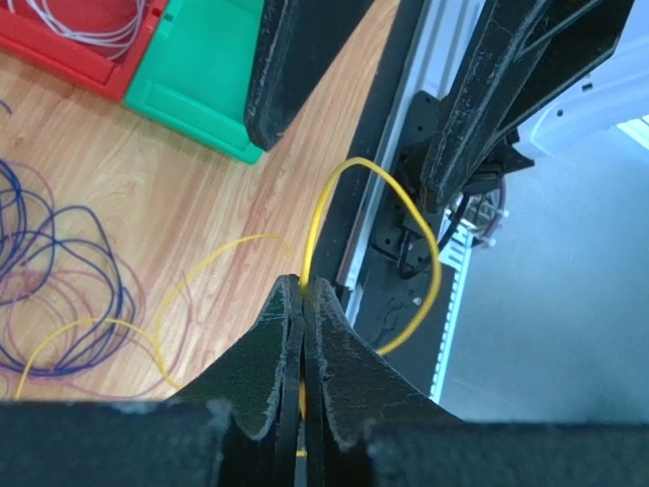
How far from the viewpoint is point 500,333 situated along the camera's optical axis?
0.639 meters

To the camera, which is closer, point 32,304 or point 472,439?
point 472,439

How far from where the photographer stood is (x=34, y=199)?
451 millimetres

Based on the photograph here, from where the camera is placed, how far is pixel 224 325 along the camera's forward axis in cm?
50.2

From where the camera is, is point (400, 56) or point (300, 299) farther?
point (400, 56)

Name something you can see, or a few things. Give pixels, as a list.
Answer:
- yellow cable [361,161]

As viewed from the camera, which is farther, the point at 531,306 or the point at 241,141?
the point at 531,306

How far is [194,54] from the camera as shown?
0.545 meters

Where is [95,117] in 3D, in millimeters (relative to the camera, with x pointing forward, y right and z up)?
(489, -189, 104)

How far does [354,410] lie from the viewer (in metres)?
0.075

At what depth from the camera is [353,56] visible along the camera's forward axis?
2.109 feet

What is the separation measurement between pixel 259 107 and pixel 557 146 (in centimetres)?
40.9

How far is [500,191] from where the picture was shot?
686 millimetres

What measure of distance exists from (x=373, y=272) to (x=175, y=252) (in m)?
0.191

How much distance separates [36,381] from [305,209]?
0.267 metres

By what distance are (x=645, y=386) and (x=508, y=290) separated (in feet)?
0.745

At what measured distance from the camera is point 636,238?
79.5 cm

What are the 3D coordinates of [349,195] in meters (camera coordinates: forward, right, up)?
(0.601, 0.024, 0.048)
